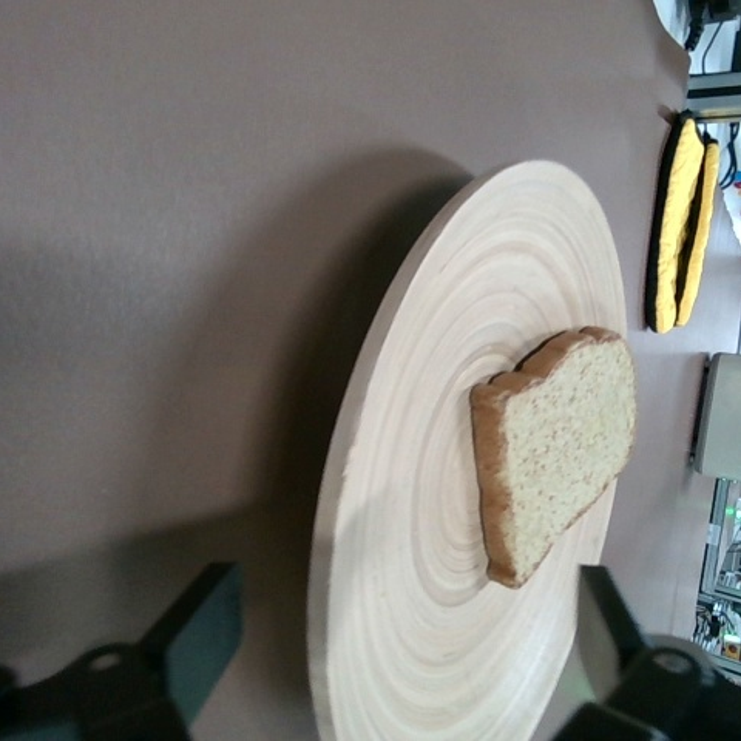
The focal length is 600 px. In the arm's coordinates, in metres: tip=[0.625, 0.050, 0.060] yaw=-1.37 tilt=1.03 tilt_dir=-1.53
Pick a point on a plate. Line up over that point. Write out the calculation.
Plate: at (412, 510)
Going straight down, the gripper lands at: (340, 579)
Error right in the picture ≈ 0.073 m
Error up in the picture ≈ -0.014 m, after correcting for the viewing angle (in raw pixels, the point is above the landing spot)
Picture right, in the arm's axes = (cos(yaw), sin(yaw)) = (cos(-1.37), sin(-1.37)) = (0.199, -0.980)
Picture up, in the arm's axes = (-sin(yaw), cos(yaw)) = (0.980, 0.199)
Move = error right · picture right + error up · picture up = 0.073 · (0.199, -0.980) + (-0.014) · (0.980, 0.199) = (0.001, -0.074) m
Target = tip + move = (0.625, 0.050) + (0.001, -0.074) = (0.626, -0.024) m
Length of the move = √(0.001² + (-0.074)²) = 0.074 m
Already lined up (within 0.02 m)? 0.074 ≥ 0.02, so no
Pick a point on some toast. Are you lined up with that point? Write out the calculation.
Toast: at (558, 448)
Going straight down, the gripper lands at: (340, 579)
Error right in the picture ≈ 0.181 m
Error up in the picture ≈ -0.015 m, after correcting for the viewing angle (in raw pixels, the point is above the landing spot)
Picture right, in the arm's axes = (cos(yaw), sin(yaw)) = (cos(-1.37), sin(-1.37)) = (0.199, -0.980)
Picture up, in the arm's axes = (-sin(yaw), cos(yaw)) = (0.980, 0.199)
Move = error right · picture right + error up · picture up = 0.181 · (0.199, -0.980) + (-0.015) · (0.980, 0.199) = (0.021, -0.180) m
Target = tip + move = (0.625, 0.050) + (0.021, -0.180) = (0.646, -0.130) m
Length of the move = √(0.021² + (-0.180)²) = 0.181 m
Lined up (within 0.02 m)? 0.181 ≥ 0.02, so no
